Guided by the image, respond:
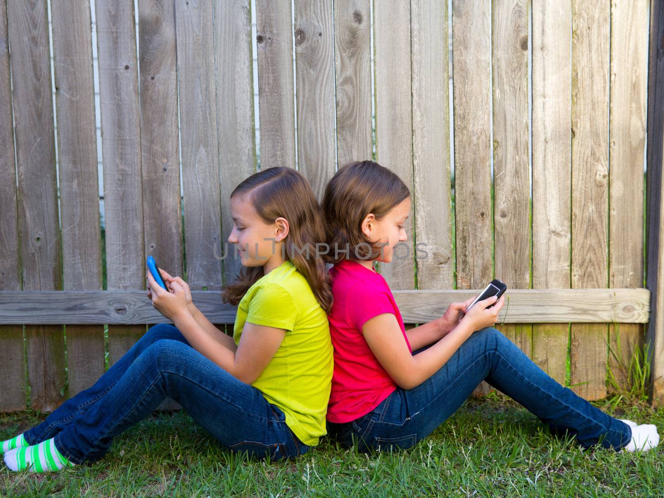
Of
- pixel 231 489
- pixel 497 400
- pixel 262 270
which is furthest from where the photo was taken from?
pixel 497 400

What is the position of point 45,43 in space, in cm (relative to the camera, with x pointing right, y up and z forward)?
(-126, 90, 254)

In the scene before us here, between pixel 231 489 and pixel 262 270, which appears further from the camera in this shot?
pixel 262 270

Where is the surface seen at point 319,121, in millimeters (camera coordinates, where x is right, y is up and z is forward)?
(-56, 565, 2585)

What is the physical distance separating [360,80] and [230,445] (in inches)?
63.2

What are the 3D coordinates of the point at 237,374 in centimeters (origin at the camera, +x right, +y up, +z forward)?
(-33, -44, 204)

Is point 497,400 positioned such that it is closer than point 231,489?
No

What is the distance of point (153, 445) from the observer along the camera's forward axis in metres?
2.25

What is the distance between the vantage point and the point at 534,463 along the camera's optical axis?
2.10m

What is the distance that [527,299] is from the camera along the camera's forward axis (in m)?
2.65

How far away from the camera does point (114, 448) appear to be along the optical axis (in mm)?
2232

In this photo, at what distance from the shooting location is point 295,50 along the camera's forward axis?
255 centimetres

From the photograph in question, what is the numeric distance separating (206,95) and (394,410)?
60.9 inches

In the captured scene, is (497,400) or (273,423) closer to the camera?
(273,423)

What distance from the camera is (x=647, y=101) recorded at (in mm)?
2647

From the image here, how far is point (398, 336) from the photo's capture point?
2015mm

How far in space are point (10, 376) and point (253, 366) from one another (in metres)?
1.39

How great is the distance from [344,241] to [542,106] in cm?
120

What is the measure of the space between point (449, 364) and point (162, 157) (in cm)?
151

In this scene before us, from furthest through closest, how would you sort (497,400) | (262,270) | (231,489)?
(497,400)
(262,270)
(231,489)

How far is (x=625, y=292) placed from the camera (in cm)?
266

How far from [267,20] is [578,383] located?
7.13 ft

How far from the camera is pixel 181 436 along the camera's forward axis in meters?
2.36
